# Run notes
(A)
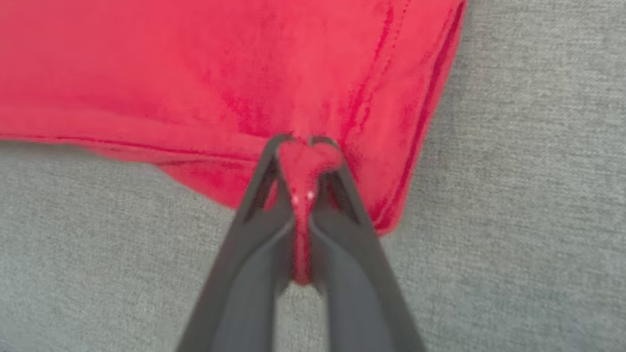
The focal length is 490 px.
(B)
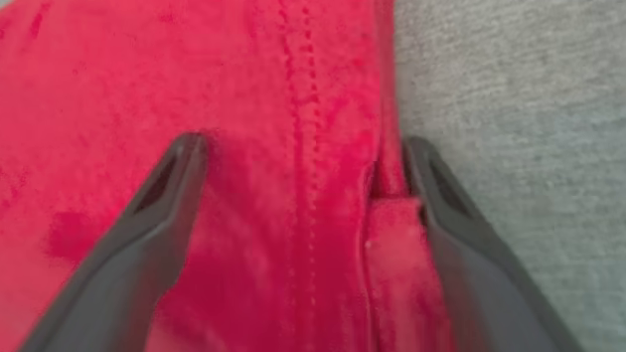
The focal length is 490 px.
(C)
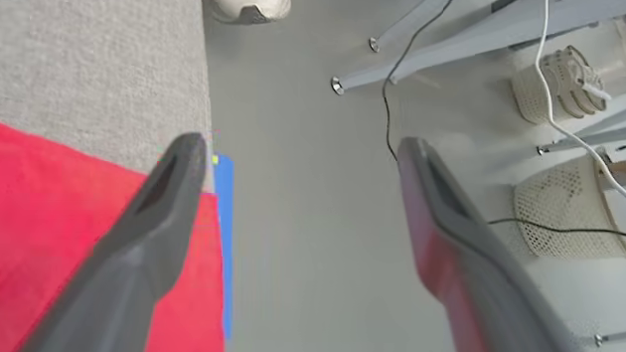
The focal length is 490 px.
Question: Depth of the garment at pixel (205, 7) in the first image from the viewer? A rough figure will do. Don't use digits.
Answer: Eighteen centimetres.

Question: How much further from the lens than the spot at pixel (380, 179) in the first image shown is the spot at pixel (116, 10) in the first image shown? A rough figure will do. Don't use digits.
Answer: Six centimetres.

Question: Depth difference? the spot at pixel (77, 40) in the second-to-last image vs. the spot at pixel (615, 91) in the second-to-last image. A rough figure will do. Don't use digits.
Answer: Three centimetres.

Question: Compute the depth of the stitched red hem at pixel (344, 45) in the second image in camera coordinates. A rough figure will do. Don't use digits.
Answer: Nine centimetres.

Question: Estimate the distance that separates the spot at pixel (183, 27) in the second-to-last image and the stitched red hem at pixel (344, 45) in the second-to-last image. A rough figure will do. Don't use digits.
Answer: Four centimetres.

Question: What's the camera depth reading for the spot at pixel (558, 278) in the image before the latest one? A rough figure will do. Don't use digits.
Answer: Nine centimetres.

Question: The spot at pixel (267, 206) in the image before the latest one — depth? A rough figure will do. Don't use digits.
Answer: Ten centimetres.

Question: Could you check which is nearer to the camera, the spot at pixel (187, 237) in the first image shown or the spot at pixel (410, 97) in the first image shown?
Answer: The spot at pixel (410, 97) in the first image shown.

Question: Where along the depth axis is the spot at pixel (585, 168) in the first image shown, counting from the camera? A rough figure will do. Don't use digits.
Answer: Fifteen centimetres.

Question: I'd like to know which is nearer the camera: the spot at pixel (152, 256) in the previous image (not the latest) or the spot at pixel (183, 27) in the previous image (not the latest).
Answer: The spot at pixel (152, 256) in the previous image (not the latest).

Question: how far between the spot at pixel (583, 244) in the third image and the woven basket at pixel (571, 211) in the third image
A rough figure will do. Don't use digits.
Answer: Ten centimetres.

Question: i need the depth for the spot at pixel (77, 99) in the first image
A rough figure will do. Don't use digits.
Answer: Nineteen centimetres.

